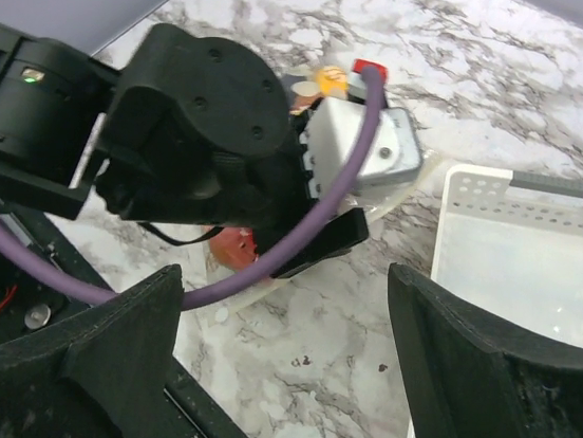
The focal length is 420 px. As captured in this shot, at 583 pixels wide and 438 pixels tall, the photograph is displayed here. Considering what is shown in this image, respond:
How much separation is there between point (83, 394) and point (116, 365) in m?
0.014

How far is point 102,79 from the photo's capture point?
8.87 inches

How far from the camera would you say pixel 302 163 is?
0.263 m

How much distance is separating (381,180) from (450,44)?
1.587 ft

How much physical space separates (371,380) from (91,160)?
0.339 meters

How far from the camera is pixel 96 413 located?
8.5 cm

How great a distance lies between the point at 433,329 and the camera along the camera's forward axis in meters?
0.101

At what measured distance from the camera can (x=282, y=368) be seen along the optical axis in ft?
1.426

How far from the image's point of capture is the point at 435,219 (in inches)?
19.10

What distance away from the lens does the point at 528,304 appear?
426mm

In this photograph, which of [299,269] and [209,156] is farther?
[299,269]

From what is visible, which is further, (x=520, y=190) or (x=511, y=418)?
(x=520, y=190)

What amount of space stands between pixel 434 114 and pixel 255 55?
1.384ft

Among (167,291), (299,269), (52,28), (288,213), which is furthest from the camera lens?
(52,28)

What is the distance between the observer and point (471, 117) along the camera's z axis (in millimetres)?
541

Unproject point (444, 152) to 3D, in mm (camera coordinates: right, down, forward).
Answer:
(196, -85, 524)

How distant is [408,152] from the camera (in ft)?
0.716

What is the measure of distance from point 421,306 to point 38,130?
0.183 m

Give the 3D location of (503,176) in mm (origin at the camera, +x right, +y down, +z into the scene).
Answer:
(213, -43, 407)

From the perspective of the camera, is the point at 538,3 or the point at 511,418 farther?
the point at 538,3

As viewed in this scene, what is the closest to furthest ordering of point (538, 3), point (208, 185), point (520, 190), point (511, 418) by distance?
point (511, 418) < point (208, 185) < point (520, 190) < point (538, 3)

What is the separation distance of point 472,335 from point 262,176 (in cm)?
17.5

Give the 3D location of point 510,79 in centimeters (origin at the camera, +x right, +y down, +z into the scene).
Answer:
(30.5, -19.3, 56.1)
